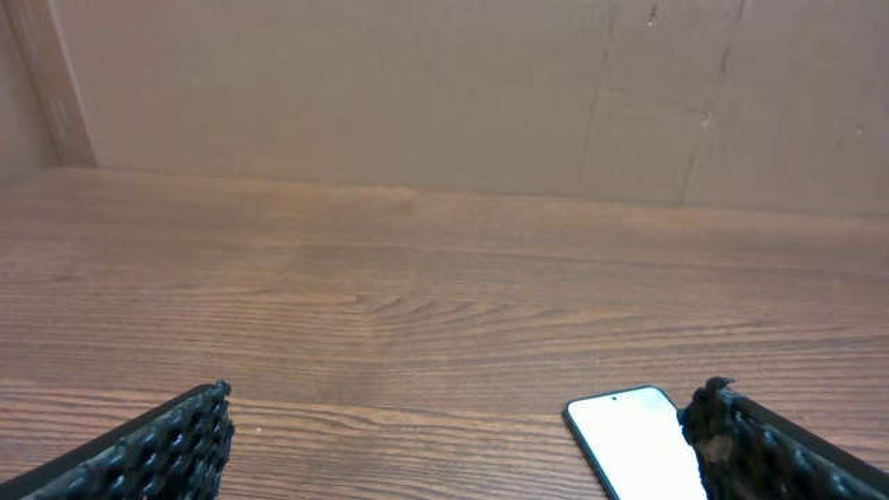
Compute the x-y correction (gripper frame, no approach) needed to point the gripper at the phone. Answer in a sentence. The move is 11.5 centimeters right and 15.7 centimeters down.
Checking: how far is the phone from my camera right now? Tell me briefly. Roughly 29.2 centimeters from the viewpoint.
